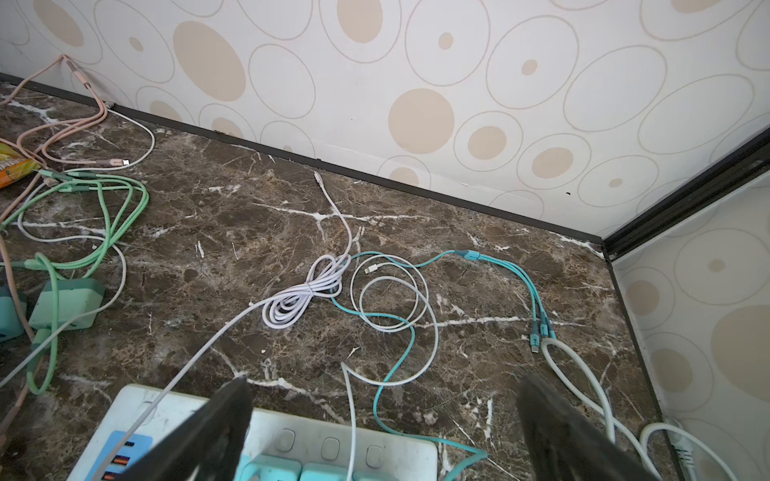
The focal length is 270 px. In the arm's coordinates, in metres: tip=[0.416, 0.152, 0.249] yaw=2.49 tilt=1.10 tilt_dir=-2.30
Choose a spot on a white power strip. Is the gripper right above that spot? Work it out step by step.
White power strip: at (292, 420)
Where the gripper would land: (348, 426)
Offset right in the image ≈ -0.054 m
Offset up in the image ≈ 0.004 m
Image right, in the arm's axes = (cos(yaw), sin(yaw)) = (cos(2.49), sin(2.49)) = (-0.795, 0.606)
Image up, in the arm's axes = (-sin(yaw), cos(yaw)) = (-0.606, -0.795)
Move = offset right * image right + offset up * image up = -0.054 * (-0.795, 0.606) + 0.004 * (-0.606, -0.795) = (0.041, -0.036) m
Goal = tip + move = (0.416, 0.152) + (0.041, -0.036) = (0.457, 0.116) m
Length of the move = sqrt(0.041^2 + (-0.036)^2) = 0.055 m
Lined up (within 0.02 m)? 0.055 >= 0.02, so no
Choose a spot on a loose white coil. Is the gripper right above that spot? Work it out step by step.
Loose white coil: at (387, 329)
Where the gripper would land: (348, 426)
Offset right in the image ≈ 0.043 m
Offset up in the image ≈ 0.098 m
Image right, in the arm's axes = (cos(yaw), sin(yaw)) = (cos(2.49), sin(2.49)) = (-0.795, 0.606)
Image up, in the arm's axes = (-sin(yaw), cos(yaw)) = (-0.606, -0.795)
Move = offset right * image right + offset up * image up = 0.043 * (-0.795, 0.606) + 0.098 * (-0.606, -0.795) = (-0.094, -0.052) m
Goal = tip + move = (0.416, 0.152) + (-0.094, -0.052) = (0.322, 0.100) m
Length of the move = sqrt((-0.094)^2 + (-0.052)^2) = 0.107 m
Lined up (within 0.02 m)? 0.107 >= 0.02, so no
